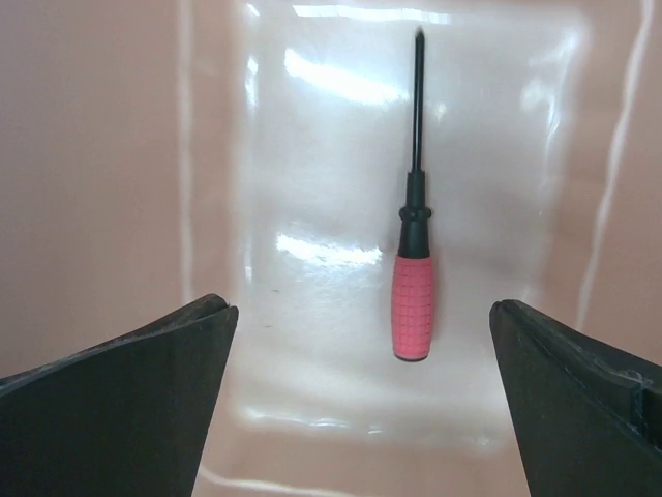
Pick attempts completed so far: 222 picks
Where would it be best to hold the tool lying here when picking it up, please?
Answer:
By its thick, textured handle.
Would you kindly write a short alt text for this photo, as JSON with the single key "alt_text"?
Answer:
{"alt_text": "A screwdriver lying on a shiny, pale surface, with two dark gripper fingers at the lower corners."}
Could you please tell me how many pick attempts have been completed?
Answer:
222 picks.
Could you work out the distance between the screwdriver at (x=415, y=222) and point (x=424, y=301)? (in cm) Just the number.
Answer:
4.1
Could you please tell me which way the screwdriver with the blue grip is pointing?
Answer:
The screwdriver's grip is actually pinkish-red rather than blue, and its tip points toward the top of the photo.
